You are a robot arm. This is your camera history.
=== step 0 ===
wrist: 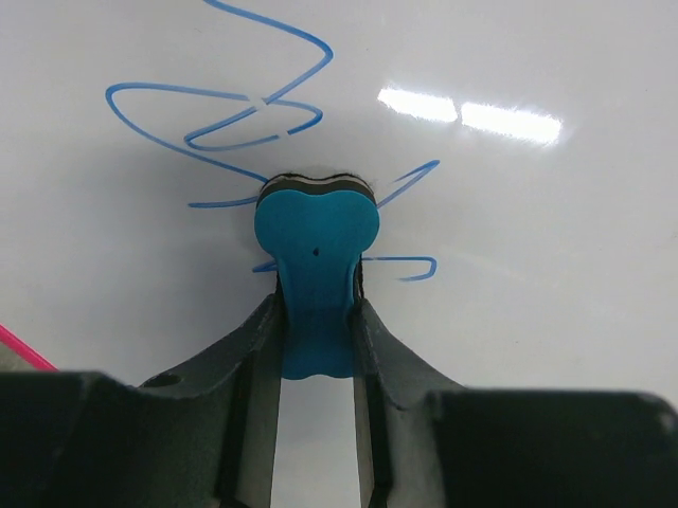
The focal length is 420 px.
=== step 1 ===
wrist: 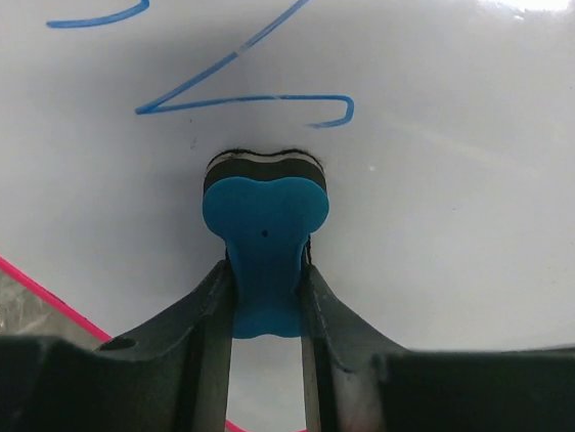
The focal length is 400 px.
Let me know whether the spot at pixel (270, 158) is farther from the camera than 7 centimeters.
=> Yes.
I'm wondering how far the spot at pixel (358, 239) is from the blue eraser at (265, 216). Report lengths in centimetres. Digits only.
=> 5.0
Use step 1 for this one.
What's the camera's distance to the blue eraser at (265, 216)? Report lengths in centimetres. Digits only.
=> 11.8
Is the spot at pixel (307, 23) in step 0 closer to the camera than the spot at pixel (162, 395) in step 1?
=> No.
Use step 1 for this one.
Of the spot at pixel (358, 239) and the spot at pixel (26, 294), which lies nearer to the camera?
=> spot at pixel (358, 239)
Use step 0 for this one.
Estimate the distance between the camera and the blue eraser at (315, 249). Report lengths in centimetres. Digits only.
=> 12.2
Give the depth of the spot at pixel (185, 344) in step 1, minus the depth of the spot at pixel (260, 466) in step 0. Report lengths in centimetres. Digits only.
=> -2.1
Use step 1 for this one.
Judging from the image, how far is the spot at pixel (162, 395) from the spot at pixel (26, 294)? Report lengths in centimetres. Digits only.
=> 18.3
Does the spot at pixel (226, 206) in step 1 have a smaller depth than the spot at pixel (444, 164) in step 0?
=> Yes.
